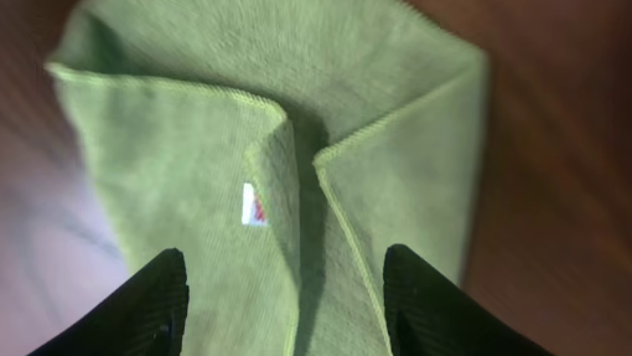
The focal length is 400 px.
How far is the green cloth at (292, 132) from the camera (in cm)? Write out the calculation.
Actual span ≈ 22.0 cm
Opposite edges: (78, 132), (481, 132)
Span in the image = 481 - 78 = 403 px
Distance from the camera = focal length × actual span / span in the image = 400 × 22.0 / 403 = 21.8 cm
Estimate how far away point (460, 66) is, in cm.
20.2
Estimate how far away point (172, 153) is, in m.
0.225
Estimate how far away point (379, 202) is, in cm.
20.9
